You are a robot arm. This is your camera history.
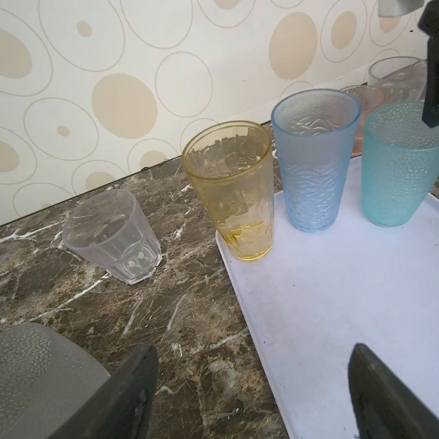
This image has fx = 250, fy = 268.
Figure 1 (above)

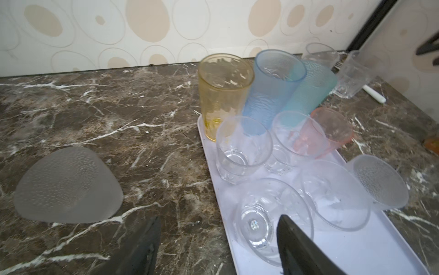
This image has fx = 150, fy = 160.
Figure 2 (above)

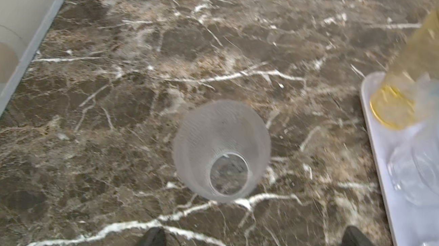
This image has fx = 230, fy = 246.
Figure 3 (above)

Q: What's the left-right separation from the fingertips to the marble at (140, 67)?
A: 0.157 m left.
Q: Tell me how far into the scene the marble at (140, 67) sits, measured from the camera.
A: 0.328 m.
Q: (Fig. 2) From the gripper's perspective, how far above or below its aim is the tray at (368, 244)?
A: 0.164 m down.
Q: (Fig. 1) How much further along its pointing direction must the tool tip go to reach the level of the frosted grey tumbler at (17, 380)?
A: 0.049 m.
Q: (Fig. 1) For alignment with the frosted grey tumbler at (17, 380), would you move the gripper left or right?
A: Left.
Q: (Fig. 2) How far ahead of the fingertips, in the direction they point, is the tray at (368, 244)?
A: 0.083 m.
